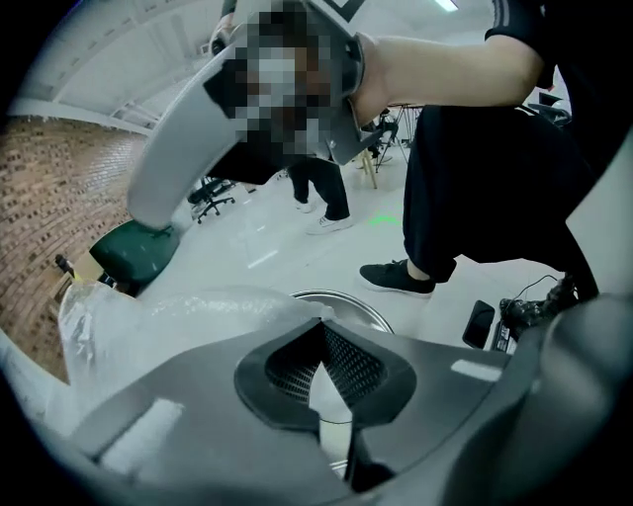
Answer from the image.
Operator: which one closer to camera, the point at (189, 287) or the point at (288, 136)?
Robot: the point at (288, 136)
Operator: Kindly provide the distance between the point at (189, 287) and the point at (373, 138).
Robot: about 1.236 m
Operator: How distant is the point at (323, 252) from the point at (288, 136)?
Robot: about 0.683 m
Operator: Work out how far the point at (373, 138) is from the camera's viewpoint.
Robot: about 0.108 m
